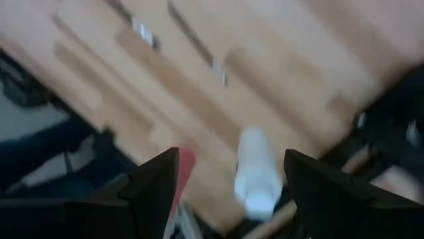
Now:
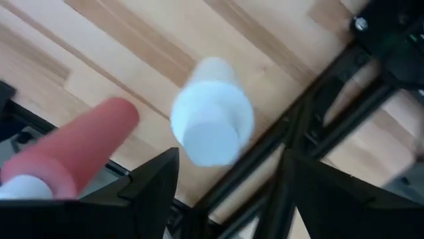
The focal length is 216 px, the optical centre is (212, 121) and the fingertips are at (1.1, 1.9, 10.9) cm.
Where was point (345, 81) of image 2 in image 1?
[350, 155]
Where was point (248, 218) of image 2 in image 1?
out of view
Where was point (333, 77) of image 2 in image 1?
[341, 152]
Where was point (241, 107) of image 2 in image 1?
[273, 183]
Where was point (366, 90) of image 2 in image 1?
[368, 161]
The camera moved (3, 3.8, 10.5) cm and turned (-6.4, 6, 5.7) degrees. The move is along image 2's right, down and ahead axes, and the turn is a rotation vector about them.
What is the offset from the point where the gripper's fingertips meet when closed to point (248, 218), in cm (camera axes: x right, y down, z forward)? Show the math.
Match in image 1: out of view, so can't triangulate
Depth by eye ≈ 30.2 cm
Right of the camera = (x − centre x) × depth / focal length = (248 − 212) × 30.2 / 216 = 5.0 cm
Down from the camera = (y − centre y) × depth / focal length = (218 − 121) × 30.2 / 216 = 13.6 cm
From the fingertips = (right, down, depth) − fingertips = (5.0, 13.6, 30.2) − (1.1, 1.9, 10.9) = (3.9, 11.7, 19.3) cm
If I closed now, would that point be between the fingertips? no
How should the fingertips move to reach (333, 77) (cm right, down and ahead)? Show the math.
Match in image 1: (341, 152)
Lens distortion: small
Corrected for the turn = (341, 152) rotated by (6.4, -6, -5.7) degrees = (312, 116)
Shift in y = 116 − 77 = 39 px
Pixels from centre = 116 − 121 = -5 px
Depth = (focal length × move down − pixels from centre × move ahead) / shift = (216 × 3.8 − (-5) × 10.5) / 39 = (820.8 − (-52.5)) / 39 = 873.3 / 39 = 22.4 cm
Right of the camera ≈ 12.7 cm
Down from the camera ≈ -4.6 cm
From the fingertips = (right, down, depth) − fingertips = (12.7, -4.6, 22.4) − (1.1, 1.9, 10.9) = (11.6, -6.5, 11.5) cm
If I closed now, would that point be between the fingertips? no
